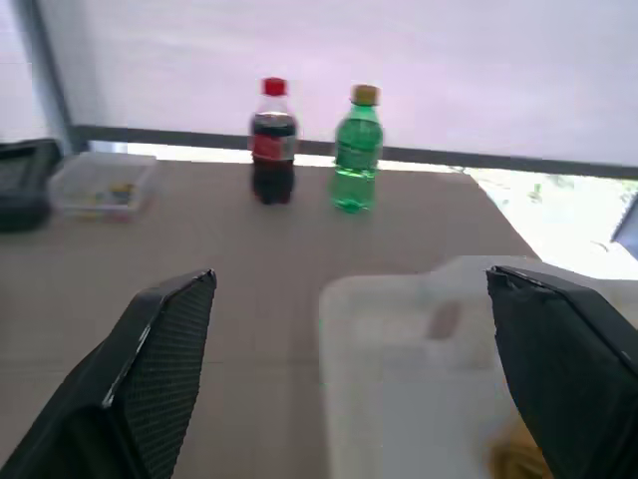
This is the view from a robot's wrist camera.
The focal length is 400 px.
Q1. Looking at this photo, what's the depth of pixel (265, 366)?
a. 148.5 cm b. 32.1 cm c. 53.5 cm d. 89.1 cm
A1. b

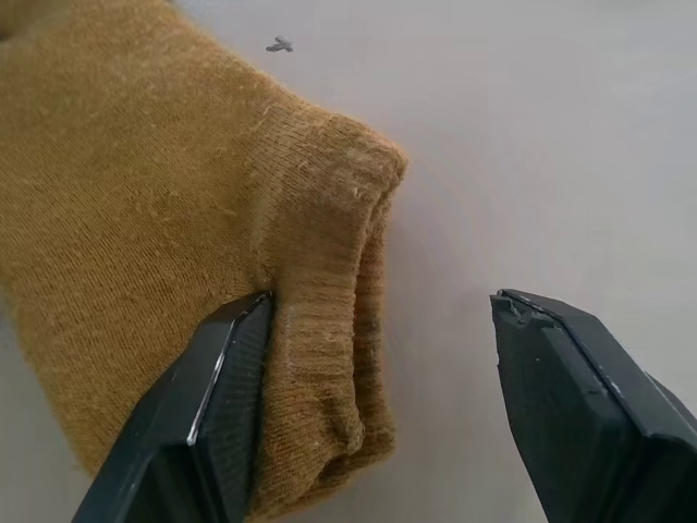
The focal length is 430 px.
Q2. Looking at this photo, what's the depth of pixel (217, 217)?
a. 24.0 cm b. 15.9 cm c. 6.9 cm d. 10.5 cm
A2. d

